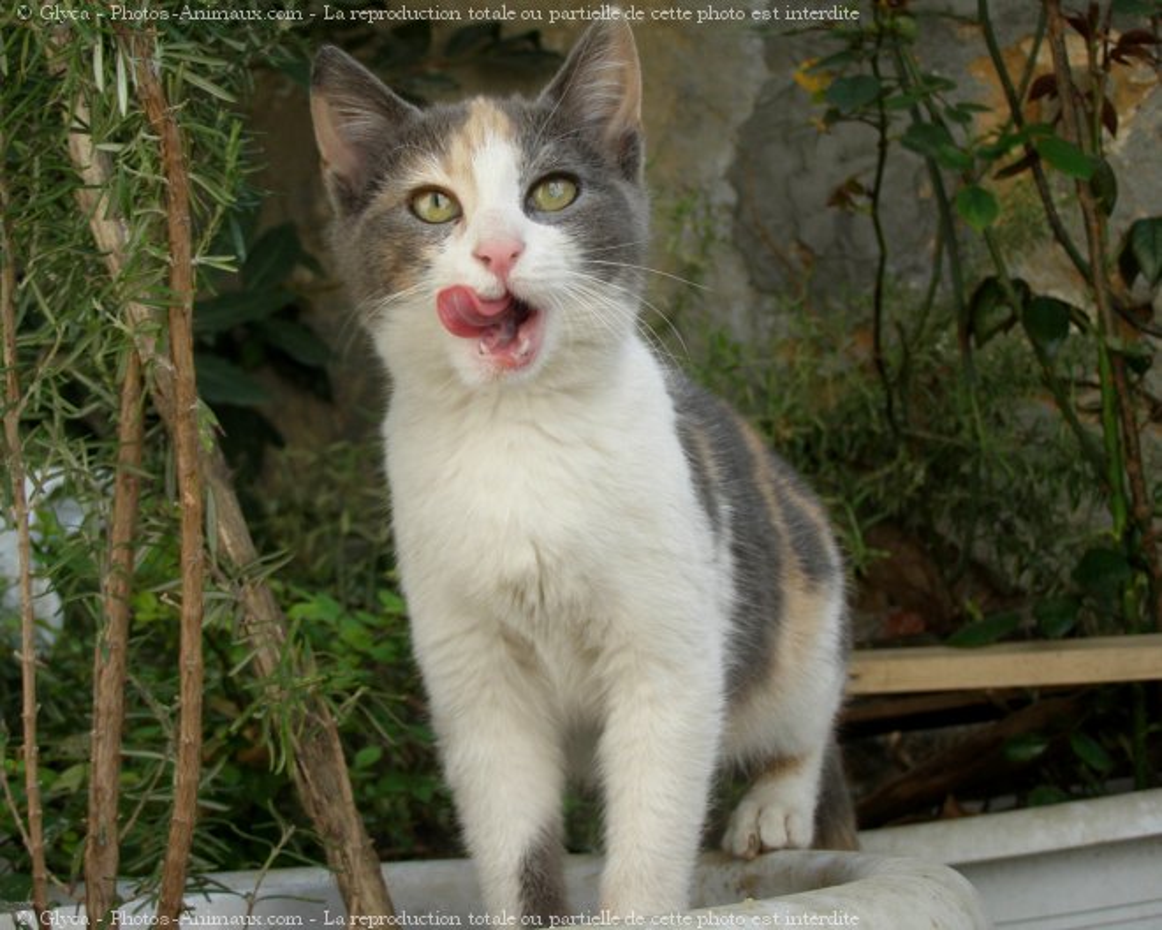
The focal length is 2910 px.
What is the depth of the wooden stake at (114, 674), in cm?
77.4
